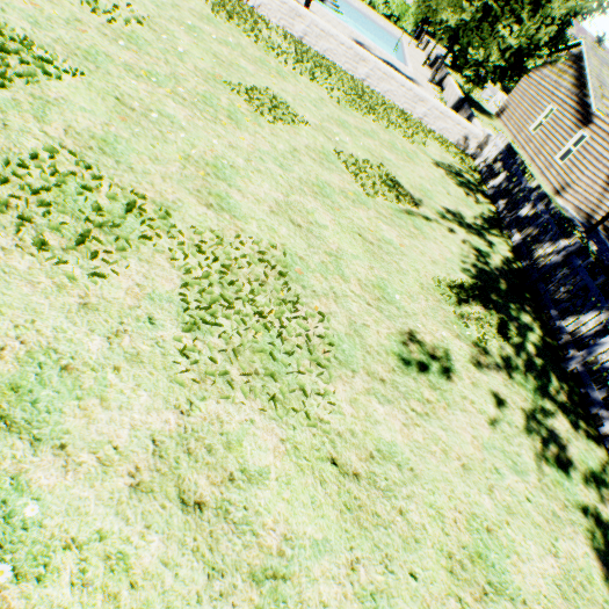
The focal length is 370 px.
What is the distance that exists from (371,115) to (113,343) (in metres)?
11.1

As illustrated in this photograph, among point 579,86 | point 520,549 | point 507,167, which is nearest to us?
point 520,549

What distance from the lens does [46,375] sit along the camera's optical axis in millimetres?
2667

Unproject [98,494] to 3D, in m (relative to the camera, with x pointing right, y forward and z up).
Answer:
(-1.30, 2.31, -1.21)

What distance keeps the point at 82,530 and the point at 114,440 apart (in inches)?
22.3

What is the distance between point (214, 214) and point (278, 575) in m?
3.93

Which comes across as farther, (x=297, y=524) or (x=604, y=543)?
(x=604, y=543)

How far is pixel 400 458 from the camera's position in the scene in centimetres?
354

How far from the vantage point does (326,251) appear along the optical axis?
543cm

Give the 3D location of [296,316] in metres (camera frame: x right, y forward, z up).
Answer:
(-0.09, 4.13, -0.14)

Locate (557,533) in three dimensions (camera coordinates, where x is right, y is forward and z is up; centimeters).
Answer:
(277, 381, -250)

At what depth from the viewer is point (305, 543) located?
2.64 meters

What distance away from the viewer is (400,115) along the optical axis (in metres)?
13.4

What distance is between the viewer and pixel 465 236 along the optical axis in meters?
8.61

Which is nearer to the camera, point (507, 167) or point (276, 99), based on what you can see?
point (276, 99)

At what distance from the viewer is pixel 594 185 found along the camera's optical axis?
1737 centimetres

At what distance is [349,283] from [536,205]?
23.9 ft

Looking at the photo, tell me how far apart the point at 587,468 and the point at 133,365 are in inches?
230

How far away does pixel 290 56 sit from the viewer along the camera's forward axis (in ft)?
37.6

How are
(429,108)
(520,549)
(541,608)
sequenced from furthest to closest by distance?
(429,108) → (520,549) → (541,608)

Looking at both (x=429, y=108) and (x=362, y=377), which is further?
(x=429, y=108)

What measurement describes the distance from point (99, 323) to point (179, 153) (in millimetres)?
3154

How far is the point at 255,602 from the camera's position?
7.46ft
